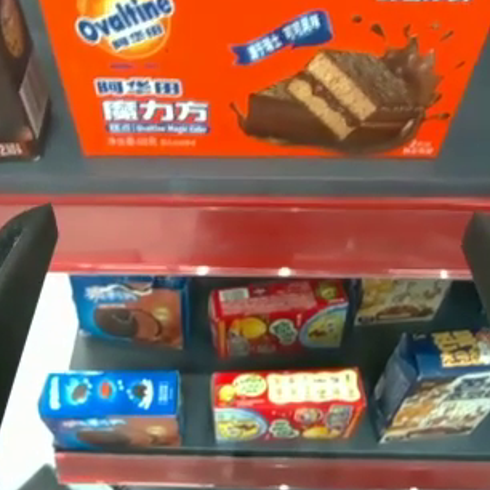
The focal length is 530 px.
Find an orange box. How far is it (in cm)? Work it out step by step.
Position in the image: (244, 60)
Opposite edges: (58, 60), (476, 60)
Size in pixels = 476 - 58 = 418 px
Physical size ≈ 15.7 cm
Distance from the camera = focal length · physical size / size in pixels = 530 · 15.7 / 418 = 19.9 cm
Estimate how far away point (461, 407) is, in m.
0.51
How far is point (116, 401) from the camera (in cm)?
50.6
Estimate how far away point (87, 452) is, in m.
0.55
